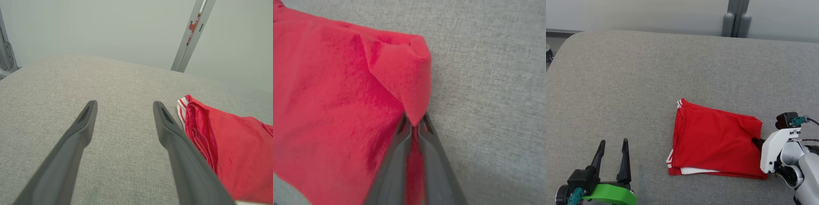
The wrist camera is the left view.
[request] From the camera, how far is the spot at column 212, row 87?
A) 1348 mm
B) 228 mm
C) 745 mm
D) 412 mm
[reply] D
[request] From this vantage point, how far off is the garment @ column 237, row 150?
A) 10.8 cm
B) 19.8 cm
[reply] B
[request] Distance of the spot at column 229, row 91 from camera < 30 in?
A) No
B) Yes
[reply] B
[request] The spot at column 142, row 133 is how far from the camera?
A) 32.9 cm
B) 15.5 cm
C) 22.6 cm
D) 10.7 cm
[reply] C
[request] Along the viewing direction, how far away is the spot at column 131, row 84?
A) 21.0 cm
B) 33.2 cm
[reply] B
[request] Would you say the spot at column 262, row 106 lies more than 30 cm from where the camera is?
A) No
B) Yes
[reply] B
